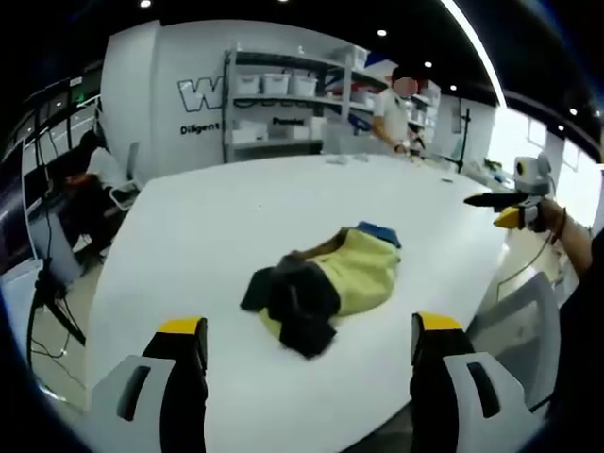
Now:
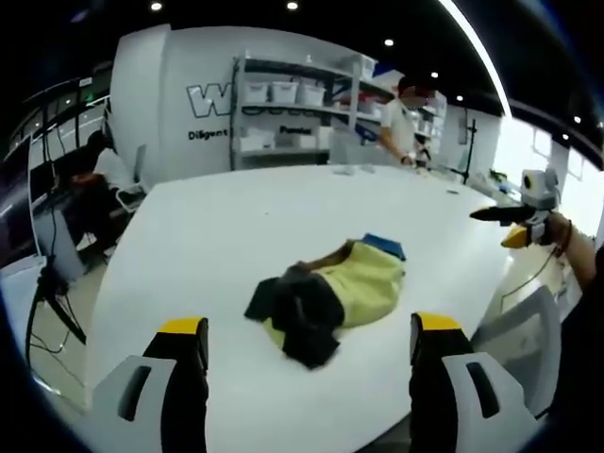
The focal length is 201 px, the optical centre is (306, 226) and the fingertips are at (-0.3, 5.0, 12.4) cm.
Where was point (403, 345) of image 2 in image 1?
[400, 337]
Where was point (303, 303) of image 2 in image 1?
[298, 293]
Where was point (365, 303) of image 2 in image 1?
[360, 291]
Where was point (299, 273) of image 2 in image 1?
[294, 262]
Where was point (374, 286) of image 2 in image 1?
[368, 273]
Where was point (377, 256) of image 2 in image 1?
[371, 243]
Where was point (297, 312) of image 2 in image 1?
[292, 302]
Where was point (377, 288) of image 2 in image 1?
[372, 274]
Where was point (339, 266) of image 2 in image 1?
[333, 254]
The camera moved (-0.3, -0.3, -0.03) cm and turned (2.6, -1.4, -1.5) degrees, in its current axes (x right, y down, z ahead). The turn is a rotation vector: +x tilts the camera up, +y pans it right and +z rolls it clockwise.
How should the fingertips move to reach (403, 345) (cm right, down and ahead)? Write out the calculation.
Match in image 1: (400, 337)
Lens distortion: too large to triangulate
Depth by eye ~ 24.1 cm
Right of the camera ~ 15.0 cm
Down from the camera ~ 18.4 cm
From the fingertips = (right, down, depth) - fingertips = (15.0, 18.4, 24.1) - (-0.3, 5.0, 12.4) = (15.3, 13.4, 11.7) cm
Would the fingertips close on that exact spot? no
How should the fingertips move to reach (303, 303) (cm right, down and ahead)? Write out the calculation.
Match in image 1: (298, 293)
Lens distortion: small
Without the rotation = (298, 293) rotated by (-2.6, 1.4, 1.5) degrees = (301, 303)
Shift in x = 301 - 303 = -2 px, too small to triangulate
Depth by eye ~ 25.0 cm
Right of the camera ~ -0.3 cm
Down from the camera ~ 10.2 cm
From the fingertips = (right, down, depth) - fingertips = (-0.3, 10.2, 25.0) - (-0.3, 5.0, 12.4) = (0.0, 5.2, 12.6) cm
Would the fingertips close on that exact spot? no
